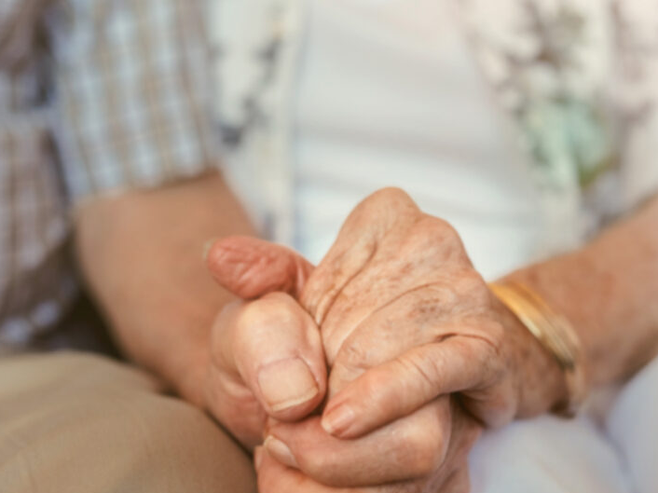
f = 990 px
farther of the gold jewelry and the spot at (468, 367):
the gold jewelry
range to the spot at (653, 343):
50.7 cm
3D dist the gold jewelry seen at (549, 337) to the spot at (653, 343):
9.2 cm
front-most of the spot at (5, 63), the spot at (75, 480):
the spot at (75, 480)
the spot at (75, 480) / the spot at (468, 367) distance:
15.2 cm
